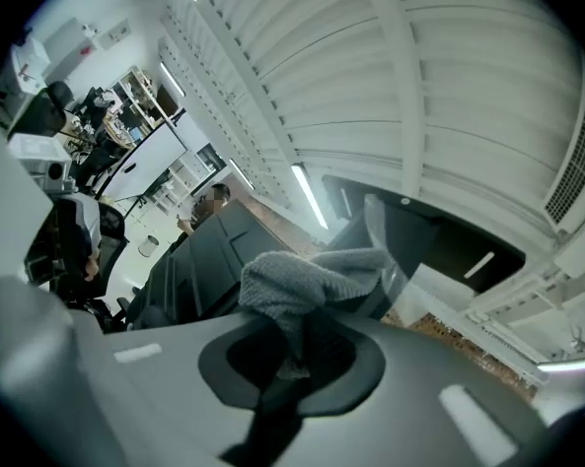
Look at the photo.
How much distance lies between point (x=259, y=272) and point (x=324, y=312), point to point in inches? 1.8in
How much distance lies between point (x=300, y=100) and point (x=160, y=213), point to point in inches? 169.3in
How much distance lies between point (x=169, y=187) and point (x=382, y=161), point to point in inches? 182.5in
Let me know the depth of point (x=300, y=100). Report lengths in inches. 50.3in
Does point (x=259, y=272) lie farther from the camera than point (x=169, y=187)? no
